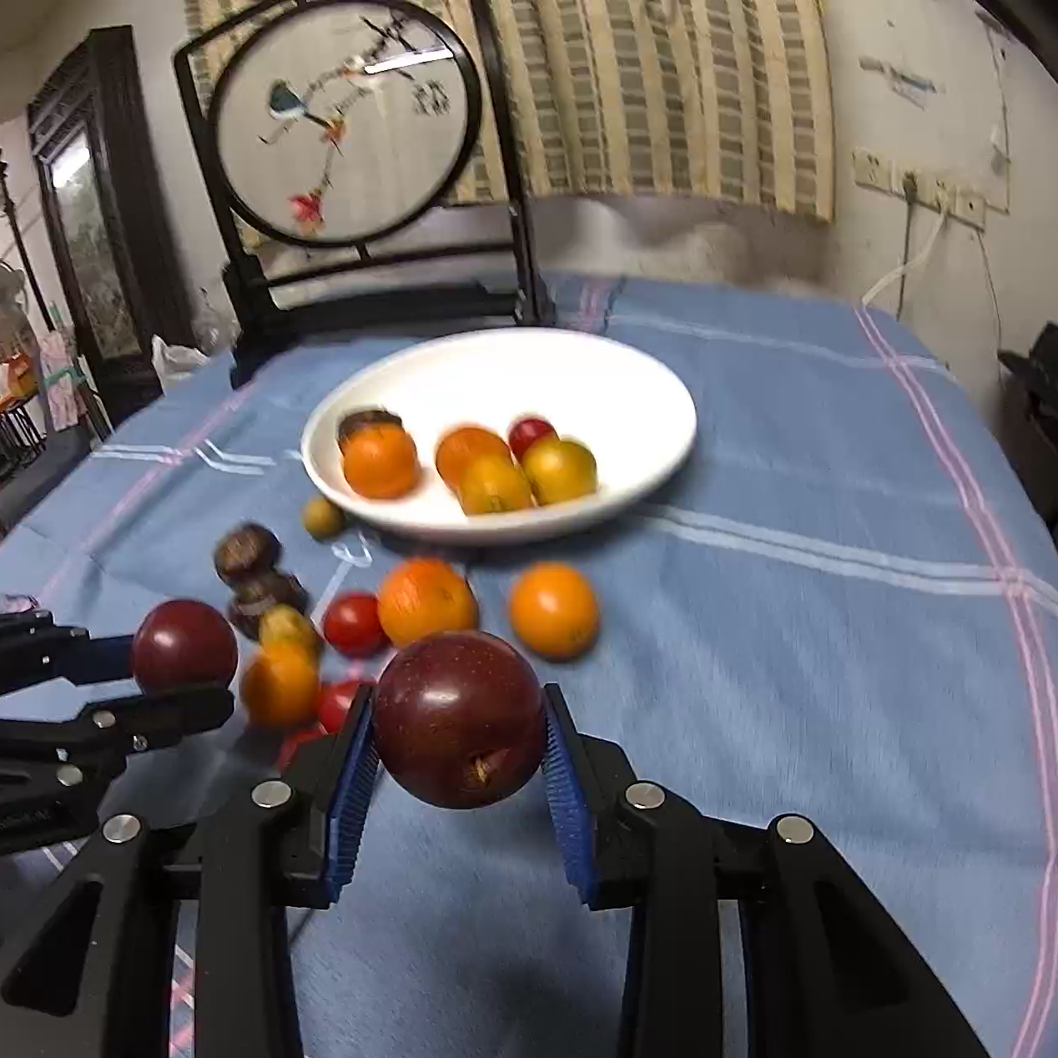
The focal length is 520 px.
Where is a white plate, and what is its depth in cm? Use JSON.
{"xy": [603, 393], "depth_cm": 35.3}
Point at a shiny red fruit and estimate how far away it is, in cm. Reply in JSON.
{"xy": [186, 638], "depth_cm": 15.5}
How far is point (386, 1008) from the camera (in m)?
0.123
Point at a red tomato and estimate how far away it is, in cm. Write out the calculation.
Location: (353, 631)
Edges: (344, 594), (359, 657)
Span in pixels = √((359 − 344)² + (657 − 594)²) = 65 px
Real span ≈ 3.0 cm
Distance = focal length × real span / span in pixels = 520 × 3.0 / 65 = 24.0 cm
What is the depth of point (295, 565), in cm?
29.0
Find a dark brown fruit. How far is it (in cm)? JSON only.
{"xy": [459, 713], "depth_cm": 9.7}
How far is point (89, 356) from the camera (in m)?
1.475
